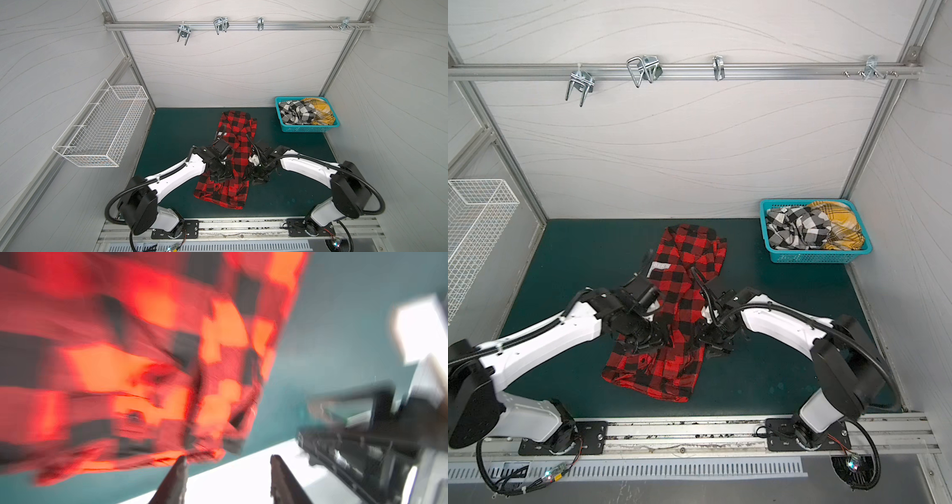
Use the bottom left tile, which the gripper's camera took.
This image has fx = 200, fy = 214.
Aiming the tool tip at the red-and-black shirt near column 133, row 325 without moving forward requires 2.9in left and 1.6in up.
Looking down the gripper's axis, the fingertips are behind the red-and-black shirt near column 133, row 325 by 3.6in.
